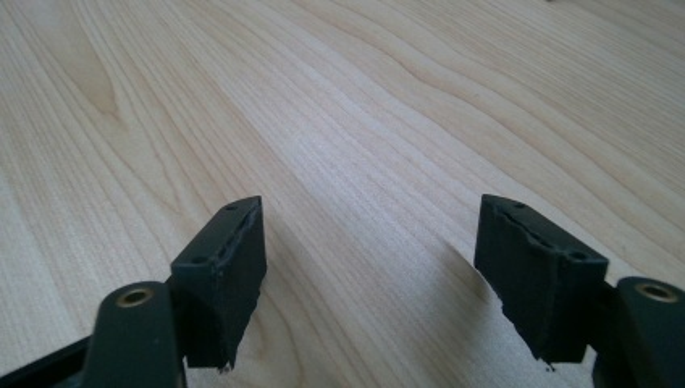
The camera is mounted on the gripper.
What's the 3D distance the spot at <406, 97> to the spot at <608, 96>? 8.8 centimeters
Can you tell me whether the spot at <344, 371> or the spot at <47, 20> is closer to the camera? The spot at <344, 371>
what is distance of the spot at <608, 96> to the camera 14.9 centimeters
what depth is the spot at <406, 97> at 14.4 centimeters
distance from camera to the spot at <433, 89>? 14.7 centimeters
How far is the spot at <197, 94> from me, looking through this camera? 14.1 centimeters
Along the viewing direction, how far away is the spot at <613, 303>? 6.1 centimeters
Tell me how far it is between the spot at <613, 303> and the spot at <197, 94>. 14.5 centimeters
